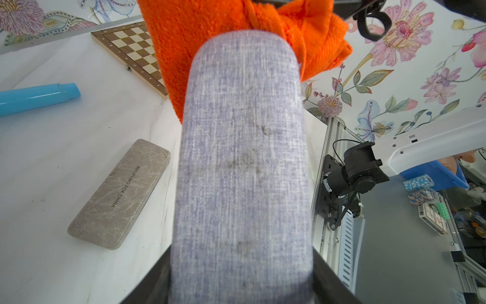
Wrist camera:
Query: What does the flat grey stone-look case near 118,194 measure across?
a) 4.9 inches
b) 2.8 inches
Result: b)
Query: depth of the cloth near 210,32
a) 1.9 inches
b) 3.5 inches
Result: b)
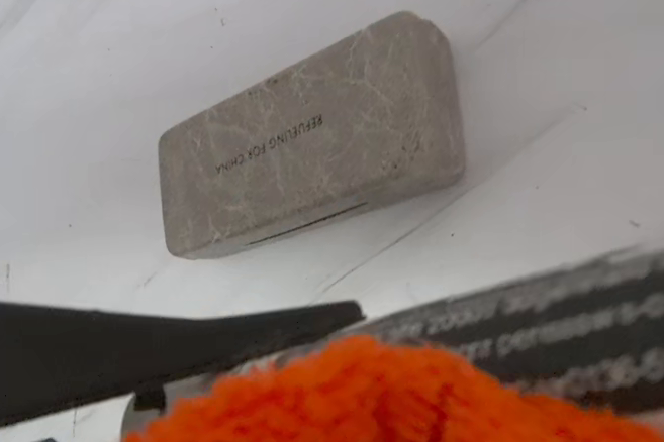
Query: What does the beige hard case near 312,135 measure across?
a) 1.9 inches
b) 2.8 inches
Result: b)
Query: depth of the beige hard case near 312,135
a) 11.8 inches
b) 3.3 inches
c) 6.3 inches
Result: a)
